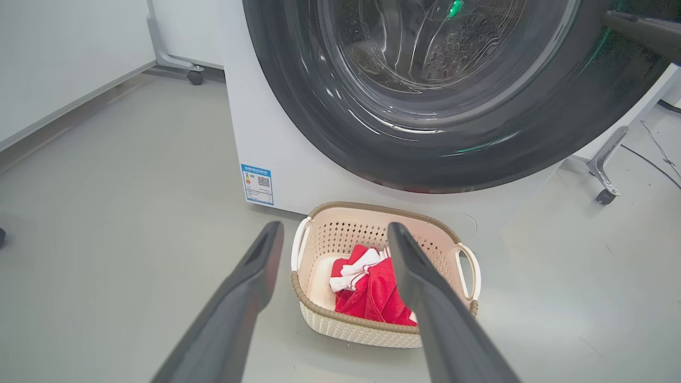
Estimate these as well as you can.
**Would the spot at pixel (281, 363) be farther from the viewpoint than the spot at pixel (194, 249)? (yes/no)**
no

**camera distance: the spot at pixel (64, 149) less than the spot at pixel (203, 69)? (yes/no)**
yes

**How far is the spot at pixel (588, 290) from me, looking through this camera in meters?**
0.587 m

**How far is the spot at pixel (156, 299) from me, looking through this camera in meters?**
0.442 m

**What is the distance between the camera and the spot at pixel (343, 360) in meters?**
0.415 m

**Estimate the distance that separates the spot at pixel (281, 363) and the spot at pixel (203, 69). (in meters)**
1.053 m

**How long would a straight line from the spot at pixel (343, 360) to the spot at pixel (588, 290) be in meters?**
0.600 m

